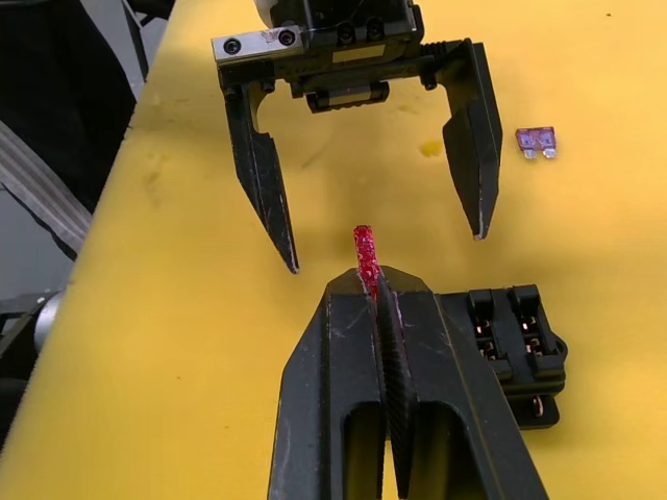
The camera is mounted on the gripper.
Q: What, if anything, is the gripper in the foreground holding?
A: The foreground gripper appears to be holding a small, narrow red object between its fingertips.
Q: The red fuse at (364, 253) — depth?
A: Close to 0.114 meters.
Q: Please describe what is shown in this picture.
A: A wrist-camera view shows black gripper fingers in the foreground with a red item at their tips, above a yellow surface bearing a black fuse-holder-like block and a small purple blade fuse, while a second black gripper with open jaws appears at the top.
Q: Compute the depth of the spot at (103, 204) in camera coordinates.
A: Close to 0.230 meters.
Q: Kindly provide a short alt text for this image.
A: Two black robotic grippers above a yellow work surface with a small purple blade fuse and a black socketed block.
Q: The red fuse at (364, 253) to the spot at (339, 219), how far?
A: Approximately 0.094 meters.
